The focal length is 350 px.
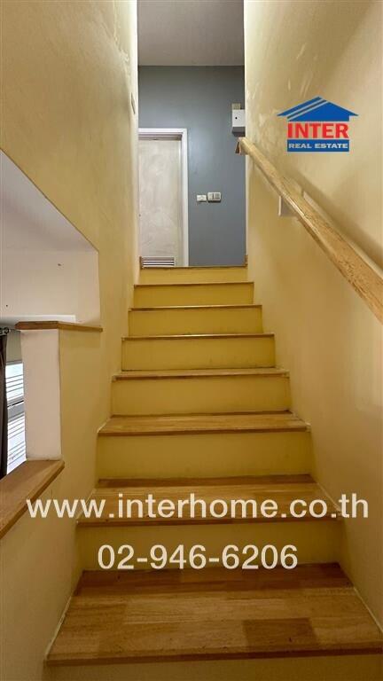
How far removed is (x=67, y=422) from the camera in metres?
1.15

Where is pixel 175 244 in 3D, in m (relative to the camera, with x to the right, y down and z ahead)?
(-0.21, -1.23, 4.48)

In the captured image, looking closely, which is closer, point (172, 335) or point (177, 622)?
point (177, 622)

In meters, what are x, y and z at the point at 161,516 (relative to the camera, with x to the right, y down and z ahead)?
(-0.10, 0.61, 1.22)

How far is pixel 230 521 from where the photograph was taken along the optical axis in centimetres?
122

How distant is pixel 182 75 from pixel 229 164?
1.20 meters

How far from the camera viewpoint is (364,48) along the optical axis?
101 centimetres

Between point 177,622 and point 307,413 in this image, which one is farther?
point 307,413

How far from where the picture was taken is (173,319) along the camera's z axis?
92.0 inches

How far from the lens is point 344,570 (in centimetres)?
119

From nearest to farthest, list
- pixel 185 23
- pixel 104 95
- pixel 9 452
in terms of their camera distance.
pixel 104 95
pixel 9 452
pixel 185 23

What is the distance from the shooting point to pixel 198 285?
258 cm

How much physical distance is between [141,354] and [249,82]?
2089 mm

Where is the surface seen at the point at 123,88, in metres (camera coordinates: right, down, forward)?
(-0.43, -1.59, 2.21)

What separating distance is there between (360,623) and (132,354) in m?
1.53

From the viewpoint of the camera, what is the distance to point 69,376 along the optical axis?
117 cm

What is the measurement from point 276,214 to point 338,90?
81 cm

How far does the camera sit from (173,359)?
2064 mm

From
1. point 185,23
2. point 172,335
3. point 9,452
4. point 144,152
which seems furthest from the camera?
point 144,152

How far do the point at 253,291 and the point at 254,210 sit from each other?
577 millimetres

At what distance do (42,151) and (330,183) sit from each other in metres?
0.95

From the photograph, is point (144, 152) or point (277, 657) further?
point (144, 152)

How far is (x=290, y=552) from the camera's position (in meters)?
1.24
